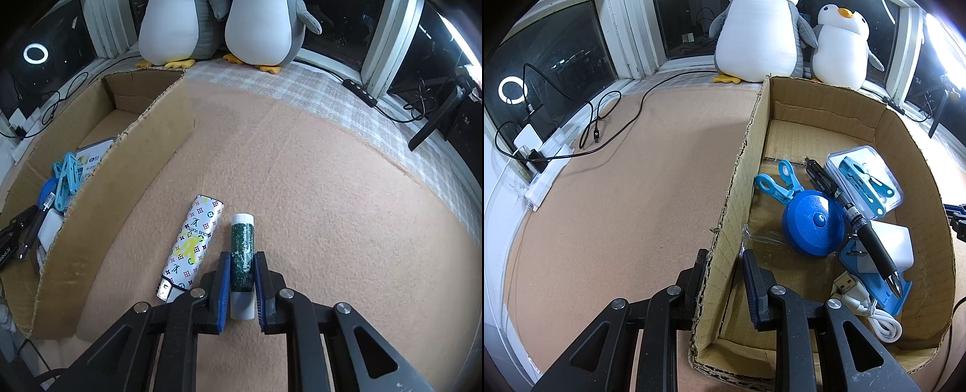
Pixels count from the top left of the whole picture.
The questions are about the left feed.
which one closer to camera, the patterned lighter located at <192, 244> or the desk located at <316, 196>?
the patterned lighter

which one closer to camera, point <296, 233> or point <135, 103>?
point <296, 233>

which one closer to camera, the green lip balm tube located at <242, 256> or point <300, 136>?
the green lip balm tube located at <242, 256>

